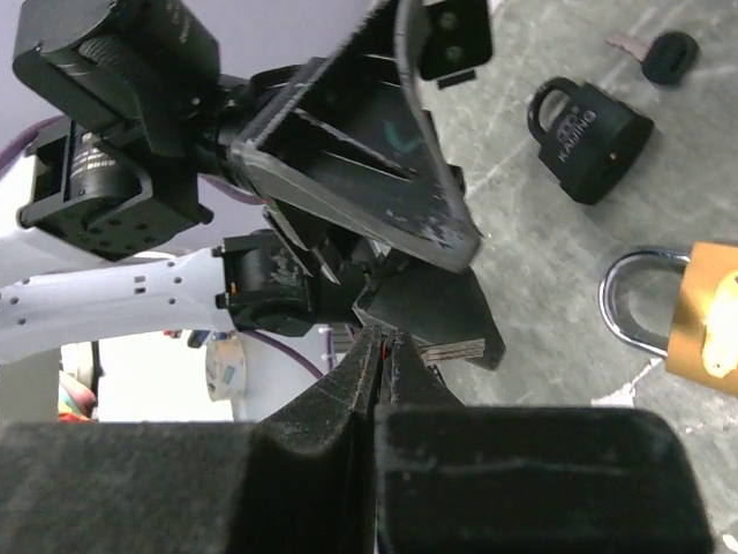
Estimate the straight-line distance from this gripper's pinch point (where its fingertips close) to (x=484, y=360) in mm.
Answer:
82

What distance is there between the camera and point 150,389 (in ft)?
9.342

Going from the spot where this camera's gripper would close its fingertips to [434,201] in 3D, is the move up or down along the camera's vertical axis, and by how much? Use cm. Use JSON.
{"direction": "up", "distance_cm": 4.2}

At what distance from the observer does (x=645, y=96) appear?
0.884 ft

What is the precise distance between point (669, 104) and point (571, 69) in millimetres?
79

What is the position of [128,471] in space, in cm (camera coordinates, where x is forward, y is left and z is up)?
(3.3, 1.5, -1.2)

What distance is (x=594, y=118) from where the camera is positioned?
0.881 ft

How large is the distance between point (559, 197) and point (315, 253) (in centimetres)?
18.0

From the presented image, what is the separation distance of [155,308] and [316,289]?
0.439ft

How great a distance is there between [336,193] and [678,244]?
7.60 inches

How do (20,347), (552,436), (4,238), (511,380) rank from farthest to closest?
(20,347) → (511,380) → (4,238) → (552,436)

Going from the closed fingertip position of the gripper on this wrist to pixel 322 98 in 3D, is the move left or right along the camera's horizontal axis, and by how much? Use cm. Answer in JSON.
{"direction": "left", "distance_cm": 2.3}

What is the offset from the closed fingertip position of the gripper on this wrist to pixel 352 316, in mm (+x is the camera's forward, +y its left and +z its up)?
(343, 22, -21)

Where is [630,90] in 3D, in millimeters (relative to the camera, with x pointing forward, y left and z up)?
(278, -152, 109)

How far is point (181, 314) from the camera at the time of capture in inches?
16.86

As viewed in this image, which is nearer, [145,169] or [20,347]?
[145,169]

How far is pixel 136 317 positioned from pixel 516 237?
1.018 feet

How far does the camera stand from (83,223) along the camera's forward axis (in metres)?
0.284

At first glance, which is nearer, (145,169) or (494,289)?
(145,169)

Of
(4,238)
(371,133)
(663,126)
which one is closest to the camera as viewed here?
(371,133)

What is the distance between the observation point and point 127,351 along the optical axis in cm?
302.9

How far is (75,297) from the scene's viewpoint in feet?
1.364

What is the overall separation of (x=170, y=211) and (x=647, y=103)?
0.886 ft

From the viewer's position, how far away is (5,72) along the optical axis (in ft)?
1.791

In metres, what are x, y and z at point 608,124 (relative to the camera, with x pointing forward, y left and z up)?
(0.260, -0.130, 0.083)

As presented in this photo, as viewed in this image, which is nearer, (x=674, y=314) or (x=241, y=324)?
(x=674, y=314)

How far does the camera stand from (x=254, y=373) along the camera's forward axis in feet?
2.848
